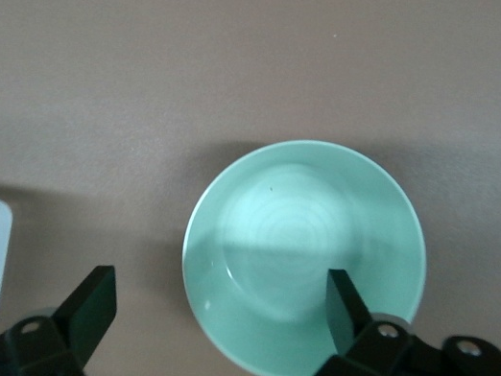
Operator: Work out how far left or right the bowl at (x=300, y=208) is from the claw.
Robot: right: 45 millimeters
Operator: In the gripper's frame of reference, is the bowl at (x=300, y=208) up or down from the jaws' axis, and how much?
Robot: up: 20 millimeters
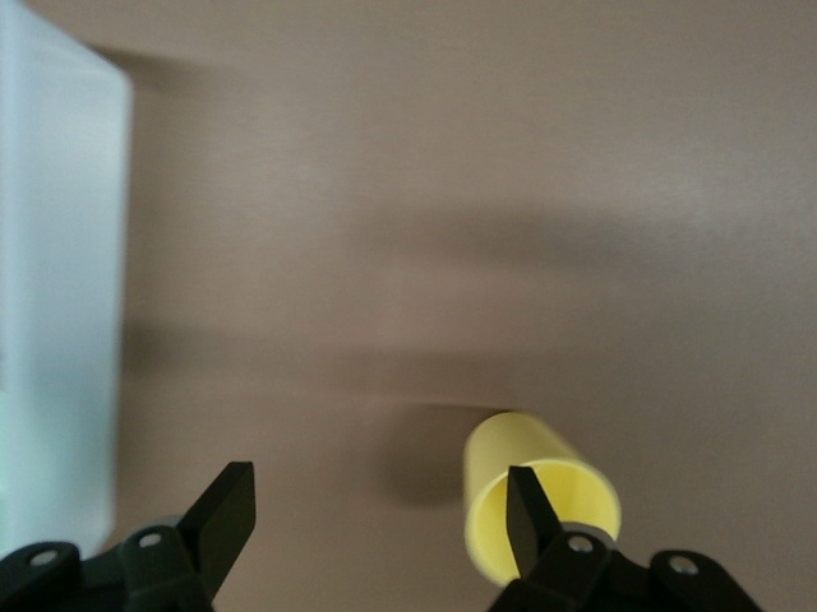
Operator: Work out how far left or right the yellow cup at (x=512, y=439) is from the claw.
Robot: right: 66 millimeters
